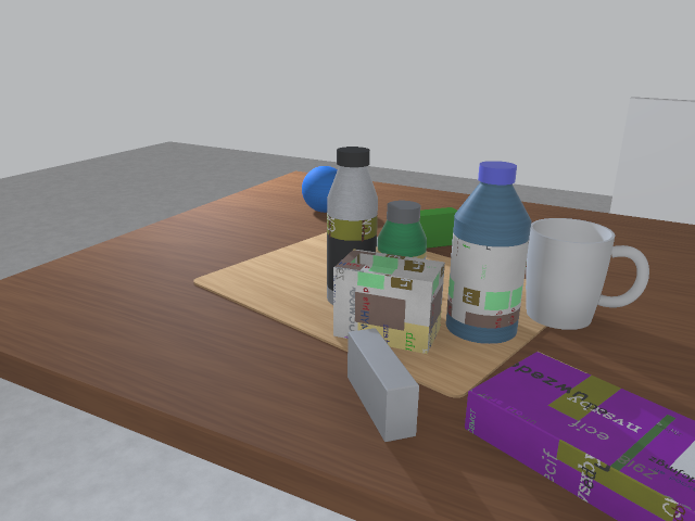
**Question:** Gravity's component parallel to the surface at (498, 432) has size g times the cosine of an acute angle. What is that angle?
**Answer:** 0 deg

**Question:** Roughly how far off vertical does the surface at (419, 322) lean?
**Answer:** 0 deg

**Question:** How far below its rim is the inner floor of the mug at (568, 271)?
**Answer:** 8 cm

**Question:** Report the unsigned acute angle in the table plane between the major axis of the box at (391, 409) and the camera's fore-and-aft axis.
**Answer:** 18 deg

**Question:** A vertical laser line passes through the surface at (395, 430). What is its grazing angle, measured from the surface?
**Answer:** 0 deg

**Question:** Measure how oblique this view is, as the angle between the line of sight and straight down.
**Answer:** 69 deg

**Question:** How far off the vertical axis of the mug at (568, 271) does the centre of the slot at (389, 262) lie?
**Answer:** 17 cm

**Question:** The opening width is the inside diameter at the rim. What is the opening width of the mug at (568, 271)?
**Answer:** 7 cm

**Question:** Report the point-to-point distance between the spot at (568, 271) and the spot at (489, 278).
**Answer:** 8 cm

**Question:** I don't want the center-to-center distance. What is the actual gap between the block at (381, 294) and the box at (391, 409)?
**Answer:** 4 cm

